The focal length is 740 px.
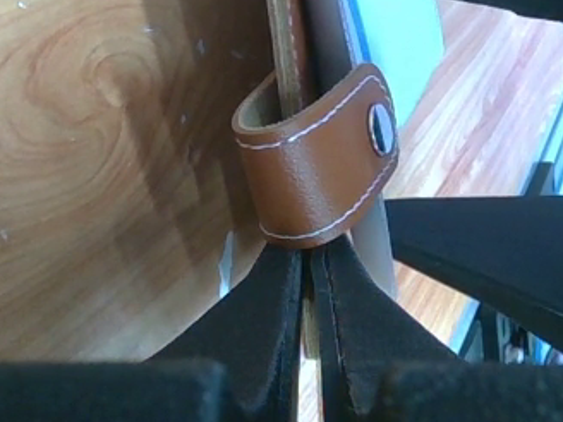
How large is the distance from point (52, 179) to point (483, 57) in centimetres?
29.1

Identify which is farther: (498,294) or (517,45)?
(517,45)

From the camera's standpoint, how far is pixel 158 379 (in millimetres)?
35

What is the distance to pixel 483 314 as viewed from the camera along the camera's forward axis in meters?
0.38

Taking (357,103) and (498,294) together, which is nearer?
(357,103)

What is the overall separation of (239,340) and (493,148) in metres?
0.33

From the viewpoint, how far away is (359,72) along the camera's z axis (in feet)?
0.42

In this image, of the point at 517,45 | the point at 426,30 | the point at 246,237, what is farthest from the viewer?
the point at 517,45

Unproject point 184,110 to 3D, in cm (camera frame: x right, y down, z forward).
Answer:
(-1.9, -2.0, 14.8)

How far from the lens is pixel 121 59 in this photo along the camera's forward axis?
132 mm

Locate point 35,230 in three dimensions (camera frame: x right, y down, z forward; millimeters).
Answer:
(-38, 3, 117)

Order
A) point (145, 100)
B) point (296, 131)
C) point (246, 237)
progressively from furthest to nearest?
point (246, 237) > point (145, 100) > point (296, 131)

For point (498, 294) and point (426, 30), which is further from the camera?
point (426, 30)

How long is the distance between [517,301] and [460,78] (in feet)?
0.60

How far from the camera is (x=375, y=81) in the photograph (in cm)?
13.1

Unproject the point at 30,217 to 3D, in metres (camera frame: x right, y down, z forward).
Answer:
(-0.038, 0.001, 0.116)

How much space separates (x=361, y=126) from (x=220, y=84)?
0.147 feet

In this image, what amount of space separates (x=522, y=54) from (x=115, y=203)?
1.261 feet

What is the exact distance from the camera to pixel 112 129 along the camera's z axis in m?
0.13

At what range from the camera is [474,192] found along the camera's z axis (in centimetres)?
35.9

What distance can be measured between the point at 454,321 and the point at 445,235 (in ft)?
0.51

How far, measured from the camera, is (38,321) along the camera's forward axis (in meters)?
0.12

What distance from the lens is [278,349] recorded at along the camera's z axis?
88mm
